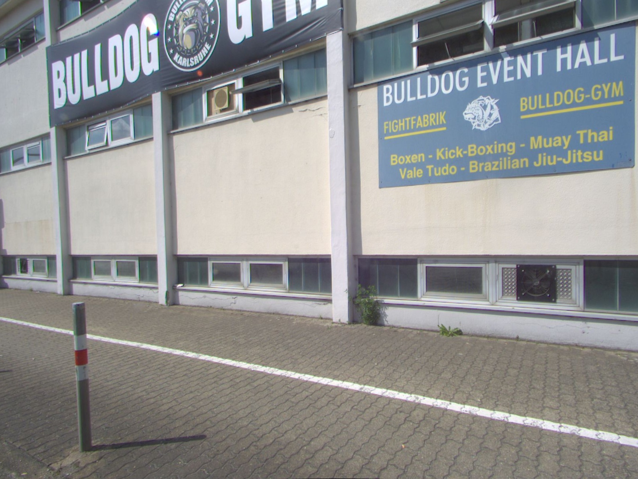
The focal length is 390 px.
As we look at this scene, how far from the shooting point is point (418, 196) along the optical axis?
5420mm

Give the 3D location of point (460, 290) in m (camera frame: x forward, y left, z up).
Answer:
(5.16, -1.90, -0.66)

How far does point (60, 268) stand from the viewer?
35.0 feet

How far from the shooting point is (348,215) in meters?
5.90

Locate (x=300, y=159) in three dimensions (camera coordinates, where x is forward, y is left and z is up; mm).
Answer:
(6532, 310, 1271)

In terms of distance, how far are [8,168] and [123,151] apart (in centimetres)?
660

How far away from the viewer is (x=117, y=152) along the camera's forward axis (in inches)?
369

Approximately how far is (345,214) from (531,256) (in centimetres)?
257

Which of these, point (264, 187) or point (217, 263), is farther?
point (217, 263)

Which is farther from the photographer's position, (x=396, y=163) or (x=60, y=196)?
(x=60, y=196)

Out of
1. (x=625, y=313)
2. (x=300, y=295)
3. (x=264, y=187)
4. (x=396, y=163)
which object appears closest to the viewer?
(x=625, y=313)

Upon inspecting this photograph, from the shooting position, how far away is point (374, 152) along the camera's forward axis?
576 cm

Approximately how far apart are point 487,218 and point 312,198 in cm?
274

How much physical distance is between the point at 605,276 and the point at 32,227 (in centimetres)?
1386

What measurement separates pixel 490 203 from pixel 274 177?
11.7ft

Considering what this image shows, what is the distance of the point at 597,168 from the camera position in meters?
4.25

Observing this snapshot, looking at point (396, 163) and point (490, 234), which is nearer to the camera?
point (490, 234)

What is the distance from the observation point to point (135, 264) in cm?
926

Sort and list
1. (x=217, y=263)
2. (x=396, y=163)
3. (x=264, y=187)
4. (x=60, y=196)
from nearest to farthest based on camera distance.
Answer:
(x=396, y=163), (x=264, y=187), (x=217, y=263), (x=60, y=196)

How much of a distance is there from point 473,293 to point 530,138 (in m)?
1.95

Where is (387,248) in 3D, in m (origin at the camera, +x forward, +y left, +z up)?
(5.69, -1.00, -0.13)

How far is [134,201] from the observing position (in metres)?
9.05

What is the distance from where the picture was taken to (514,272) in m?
4.79
